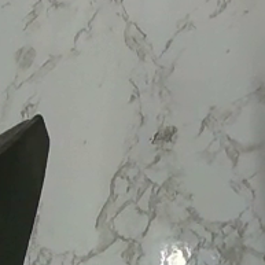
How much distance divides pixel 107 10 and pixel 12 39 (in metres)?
0.059

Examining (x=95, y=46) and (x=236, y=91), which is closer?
(x=236, y=91)

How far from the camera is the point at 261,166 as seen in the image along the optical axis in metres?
0.232

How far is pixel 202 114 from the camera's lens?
24.8 cm

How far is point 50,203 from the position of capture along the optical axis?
0.902 feet

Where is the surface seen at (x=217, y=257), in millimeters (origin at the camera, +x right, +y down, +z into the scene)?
(37, 53, 234)

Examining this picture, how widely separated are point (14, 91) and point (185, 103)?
10.0cm

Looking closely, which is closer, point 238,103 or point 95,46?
point 238,103

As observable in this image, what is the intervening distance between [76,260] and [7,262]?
0.137 metres

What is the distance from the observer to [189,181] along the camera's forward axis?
245 mm

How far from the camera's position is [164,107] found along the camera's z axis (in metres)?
0.257

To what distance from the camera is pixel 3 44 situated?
0.309 m

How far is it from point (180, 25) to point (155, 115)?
47mm

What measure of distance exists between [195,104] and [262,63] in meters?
0.037

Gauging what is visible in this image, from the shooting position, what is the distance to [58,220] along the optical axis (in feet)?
0.890

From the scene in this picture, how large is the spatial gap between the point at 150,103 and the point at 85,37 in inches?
2.15

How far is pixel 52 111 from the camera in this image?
0.285 metres

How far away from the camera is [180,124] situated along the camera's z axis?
0.828ft

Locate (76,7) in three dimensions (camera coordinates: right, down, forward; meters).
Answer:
(-0.030, -0.068, 0.292)

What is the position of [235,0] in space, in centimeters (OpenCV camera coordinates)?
(5.0, -6.4, 25.1)
